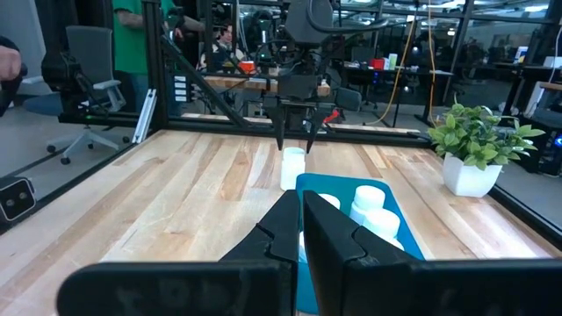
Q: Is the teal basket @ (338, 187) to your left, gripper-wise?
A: No
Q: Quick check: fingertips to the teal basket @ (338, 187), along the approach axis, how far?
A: Approx. 26.6 cm
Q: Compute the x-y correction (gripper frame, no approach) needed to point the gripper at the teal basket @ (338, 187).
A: 7.0 cm right, then 12.5 cm down
